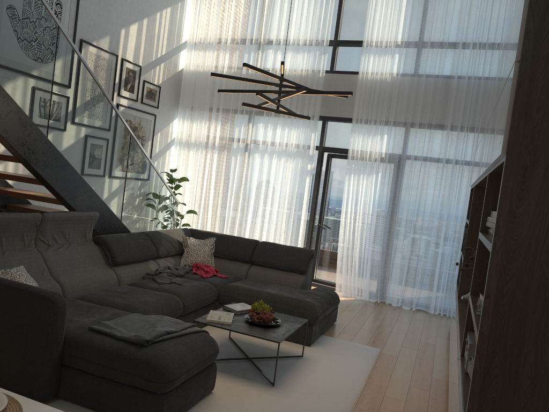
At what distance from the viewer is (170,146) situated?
759cm

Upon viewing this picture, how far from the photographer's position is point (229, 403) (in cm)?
305

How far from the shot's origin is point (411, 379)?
3902mm

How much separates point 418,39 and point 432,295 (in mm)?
3385

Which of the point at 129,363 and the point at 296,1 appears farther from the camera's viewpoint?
the point at 296,1

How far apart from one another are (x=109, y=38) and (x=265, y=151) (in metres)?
2.61

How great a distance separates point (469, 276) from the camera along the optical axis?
4.79 m

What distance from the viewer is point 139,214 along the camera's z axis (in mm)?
5169

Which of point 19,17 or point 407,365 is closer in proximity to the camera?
point 19,17

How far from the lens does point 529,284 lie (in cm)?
194

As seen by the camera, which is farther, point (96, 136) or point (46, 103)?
point (96, 136)

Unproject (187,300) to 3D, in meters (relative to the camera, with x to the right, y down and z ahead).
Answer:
(-0.75, 0.81, 4.08)

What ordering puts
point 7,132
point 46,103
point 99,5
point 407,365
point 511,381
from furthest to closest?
point 99,5 → point 407,365 → point 46,103 → point 7,132 → point 511,381

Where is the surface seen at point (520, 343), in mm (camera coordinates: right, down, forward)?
(1011, 564, 1950)

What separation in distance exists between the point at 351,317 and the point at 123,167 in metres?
3.06

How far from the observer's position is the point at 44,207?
5.04 metres

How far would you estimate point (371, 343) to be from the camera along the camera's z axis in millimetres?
4688

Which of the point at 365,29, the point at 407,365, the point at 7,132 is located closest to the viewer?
the point at 7,132

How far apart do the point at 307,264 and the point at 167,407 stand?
2701 millimetres

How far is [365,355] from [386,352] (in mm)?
316

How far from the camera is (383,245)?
639 cm

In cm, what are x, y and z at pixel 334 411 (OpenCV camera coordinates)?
(40, 135, 313)

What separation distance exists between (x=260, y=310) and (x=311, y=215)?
336 cm
